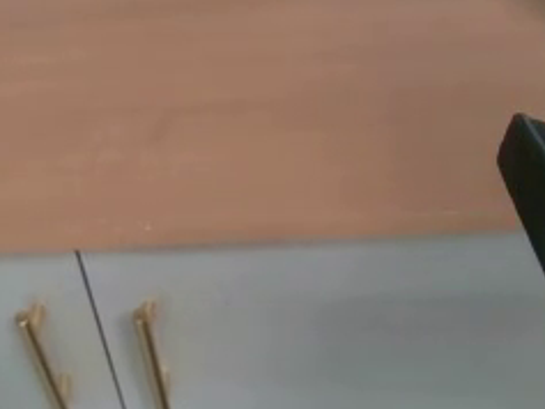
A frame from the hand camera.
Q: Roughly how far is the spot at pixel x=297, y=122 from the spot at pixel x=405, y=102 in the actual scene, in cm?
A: About 7.7 cm.
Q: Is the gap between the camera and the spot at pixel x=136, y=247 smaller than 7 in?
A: No.
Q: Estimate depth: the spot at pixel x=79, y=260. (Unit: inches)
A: It's about 19.0 in away.
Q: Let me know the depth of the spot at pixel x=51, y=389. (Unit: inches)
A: Around 21.8 in.
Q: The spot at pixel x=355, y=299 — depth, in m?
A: Somewhere near 0.529 m.
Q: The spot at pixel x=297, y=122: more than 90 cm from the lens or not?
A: No.
